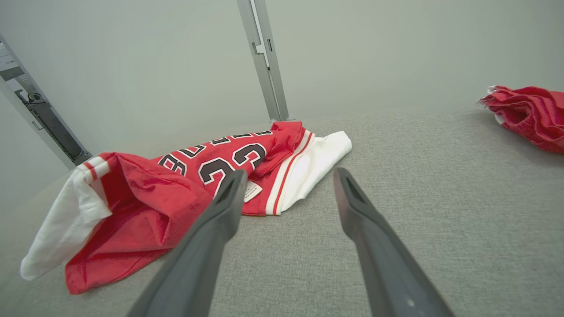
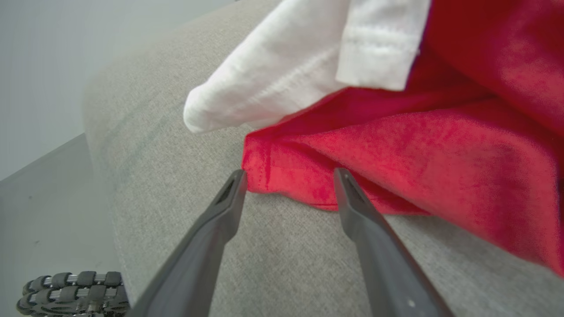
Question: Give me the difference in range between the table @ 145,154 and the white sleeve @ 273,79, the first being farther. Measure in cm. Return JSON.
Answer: {"value_cm": 10.3}

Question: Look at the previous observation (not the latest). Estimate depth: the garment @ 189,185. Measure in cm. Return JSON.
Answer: {"value_cm": 21.5}

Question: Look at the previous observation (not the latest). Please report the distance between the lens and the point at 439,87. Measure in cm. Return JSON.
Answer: {"value_cm": 65.9}

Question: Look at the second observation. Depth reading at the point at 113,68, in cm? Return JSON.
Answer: {"value_cm": 34.2}

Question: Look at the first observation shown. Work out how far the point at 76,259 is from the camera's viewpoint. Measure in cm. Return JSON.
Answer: {"value_cm": 21.8}

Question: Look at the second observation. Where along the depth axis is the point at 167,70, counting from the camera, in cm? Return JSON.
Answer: {"value_cm": 28.6}

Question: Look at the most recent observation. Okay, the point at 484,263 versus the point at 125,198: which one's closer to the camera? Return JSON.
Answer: {"value": "point at 484,263"}

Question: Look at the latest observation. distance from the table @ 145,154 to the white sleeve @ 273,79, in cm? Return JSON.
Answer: {"value_cm": 16.3}

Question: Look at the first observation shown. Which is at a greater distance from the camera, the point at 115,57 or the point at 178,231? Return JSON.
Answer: {"value": "point at 115,57"}

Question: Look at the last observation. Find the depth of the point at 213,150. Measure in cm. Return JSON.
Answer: {"value_cm": 17.8}

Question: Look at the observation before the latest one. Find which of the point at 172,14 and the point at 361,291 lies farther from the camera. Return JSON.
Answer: {"value": "point at 172,14"}

